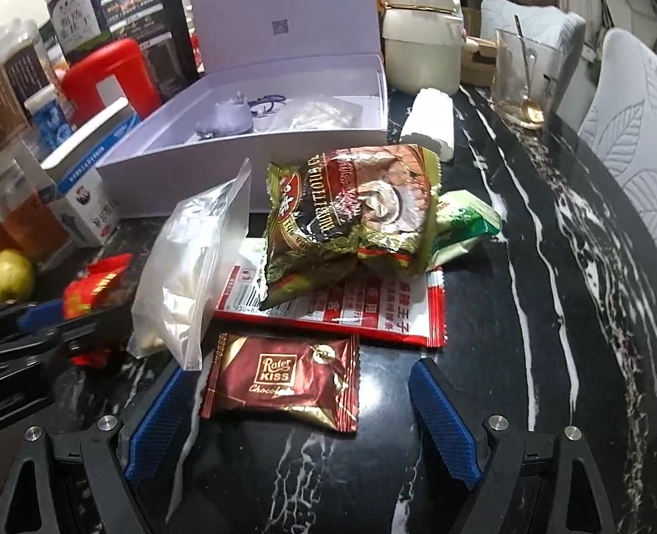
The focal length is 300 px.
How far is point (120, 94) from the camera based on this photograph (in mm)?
193

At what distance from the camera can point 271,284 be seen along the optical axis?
0.380ft

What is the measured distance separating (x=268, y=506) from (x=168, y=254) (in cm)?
10.9

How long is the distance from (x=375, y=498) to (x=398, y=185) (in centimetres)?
12.5

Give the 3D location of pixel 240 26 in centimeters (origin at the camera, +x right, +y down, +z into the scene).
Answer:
(-9.8, -29.2, 25.7)

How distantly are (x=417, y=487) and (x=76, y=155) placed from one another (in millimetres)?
295

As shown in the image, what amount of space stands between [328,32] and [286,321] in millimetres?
318

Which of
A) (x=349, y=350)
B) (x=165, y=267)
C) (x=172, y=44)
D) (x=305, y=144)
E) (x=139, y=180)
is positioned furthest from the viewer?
(x=172, y=44)

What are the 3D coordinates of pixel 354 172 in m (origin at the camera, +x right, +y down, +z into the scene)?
(0.011, -0.039, 0.119)

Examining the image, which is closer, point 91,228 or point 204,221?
point 204,221

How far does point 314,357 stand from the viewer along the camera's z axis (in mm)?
119

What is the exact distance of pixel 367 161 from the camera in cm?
11.8

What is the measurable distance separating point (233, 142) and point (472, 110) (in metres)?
0.292

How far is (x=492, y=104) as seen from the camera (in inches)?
12.15

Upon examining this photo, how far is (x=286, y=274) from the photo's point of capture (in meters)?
0.117

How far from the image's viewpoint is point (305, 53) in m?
0.280

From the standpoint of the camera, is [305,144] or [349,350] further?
[305,144]

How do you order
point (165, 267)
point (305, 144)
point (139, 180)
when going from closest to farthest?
1. point (165, 267)
2. point (305, 144)
3. point (139, 180)

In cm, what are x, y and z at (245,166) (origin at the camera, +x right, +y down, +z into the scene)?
(-3.6, -4.5, 12.3)

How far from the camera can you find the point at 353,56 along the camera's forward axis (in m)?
0.276

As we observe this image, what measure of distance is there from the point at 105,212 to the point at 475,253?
27.7cm

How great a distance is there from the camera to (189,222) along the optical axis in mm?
110

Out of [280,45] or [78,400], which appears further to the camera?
[280,45]
